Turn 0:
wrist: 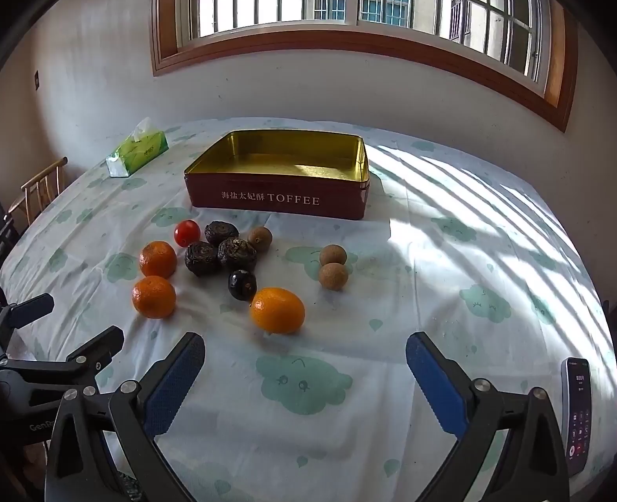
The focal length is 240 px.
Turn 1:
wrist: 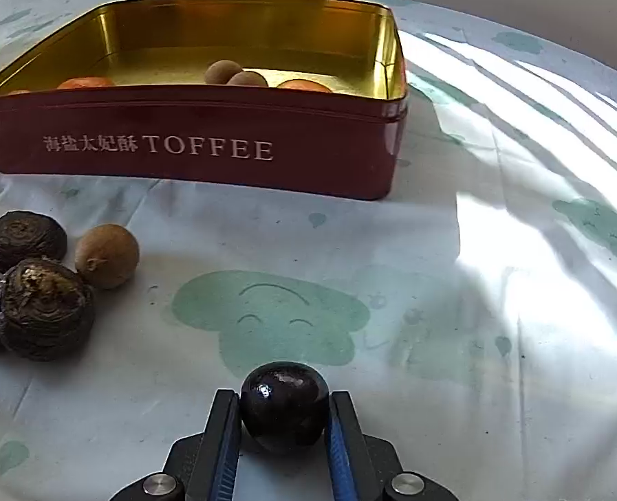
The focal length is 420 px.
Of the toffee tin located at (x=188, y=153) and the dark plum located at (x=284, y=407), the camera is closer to the dark plum.
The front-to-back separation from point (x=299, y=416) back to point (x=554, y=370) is 3 cm.
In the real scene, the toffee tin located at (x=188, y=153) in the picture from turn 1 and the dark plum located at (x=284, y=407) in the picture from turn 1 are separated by 13 cm, point to point.
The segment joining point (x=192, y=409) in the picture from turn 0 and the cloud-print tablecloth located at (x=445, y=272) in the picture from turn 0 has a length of 27 cm.
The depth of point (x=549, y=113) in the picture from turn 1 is 29 cm.
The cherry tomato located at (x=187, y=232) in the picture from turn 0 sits 23 cm from the camera.
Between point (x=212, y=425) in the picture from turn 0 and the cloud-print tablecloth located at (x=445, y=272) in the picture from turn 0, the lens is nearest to point (x=212, y=425) in the picture from turn 0.
